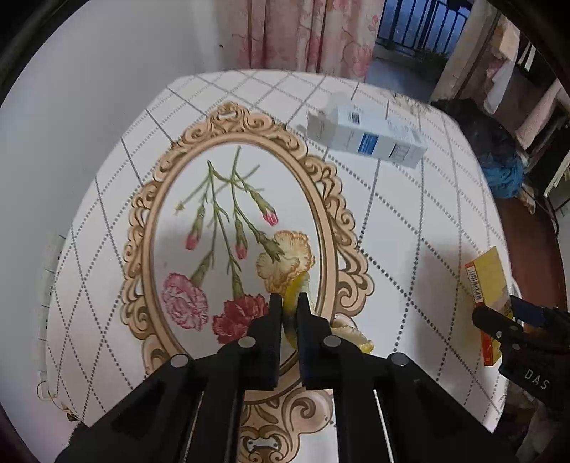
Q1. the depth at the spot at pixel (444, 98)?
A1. roughly 73.3 centimetres

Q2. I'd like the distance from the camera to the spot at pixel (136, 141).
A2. roughly 22.1 centimetres

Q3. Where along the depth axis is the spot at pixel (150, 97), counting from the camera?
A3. roughly 51.7 centimetres

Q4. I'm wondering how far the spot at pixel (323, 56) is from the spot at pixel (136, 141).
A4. roughly 80.5 centimetres

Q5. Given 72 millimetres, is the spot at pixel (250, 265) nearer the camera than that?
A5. nope

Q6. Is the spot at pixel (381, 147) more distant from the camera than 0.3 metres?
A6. nope

